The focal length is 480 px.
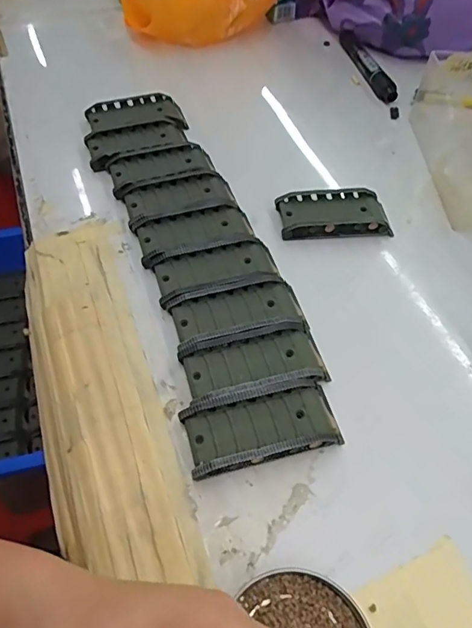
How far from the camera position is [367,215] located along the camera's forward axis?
417mm

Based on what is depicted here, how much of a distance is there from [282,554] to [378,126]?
43.6 cm

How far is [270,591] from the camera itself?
257 millimetres

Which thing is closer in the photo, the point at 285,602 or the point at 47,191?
the point at 285,602

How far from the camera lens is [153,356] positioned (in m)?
0.341

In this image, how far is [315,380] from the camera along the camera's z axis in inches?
12.84

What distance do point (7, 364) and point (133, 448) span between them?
0.426 metres

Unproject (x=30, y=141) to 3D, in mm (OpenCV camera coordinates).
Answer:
(-200, -168, 464)

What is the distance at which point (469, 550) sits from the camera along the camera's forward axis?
0.917ft

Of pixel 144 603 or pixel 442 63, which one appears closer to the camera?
pixel 144 603

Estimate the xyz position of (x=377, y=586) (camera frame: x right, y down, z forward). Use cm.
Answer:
(7.7, 15.0, 26.6)

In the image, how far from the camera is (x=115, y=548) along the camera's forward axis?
0.864ft

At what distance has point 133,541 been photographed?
0.265 meters

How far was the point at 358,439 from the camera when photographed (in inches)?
12.40

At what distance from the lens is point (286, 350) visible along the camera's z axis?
33.6cm

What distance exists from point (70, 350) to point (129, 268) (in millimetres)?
87

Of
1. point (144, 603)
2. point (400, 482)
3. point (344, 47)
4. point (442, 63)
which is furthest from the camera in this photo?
point (344, 47)

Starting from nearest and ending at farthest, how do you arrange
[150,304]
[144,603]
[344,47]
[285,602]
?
1. [144,603]
2. [285,602]
3. [150,304]
4. [344,47]

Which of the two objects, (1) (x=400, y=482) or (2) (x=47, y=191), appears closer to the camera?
(1) (x=400, y=482)

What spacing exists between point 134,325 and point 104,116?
25.4 centimetres

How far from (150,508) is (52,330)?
14.7 centimetres

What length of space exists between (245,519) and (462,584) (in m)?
0.124

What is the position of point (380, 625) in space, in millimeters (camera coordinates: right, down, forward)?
(76, 164, 255)
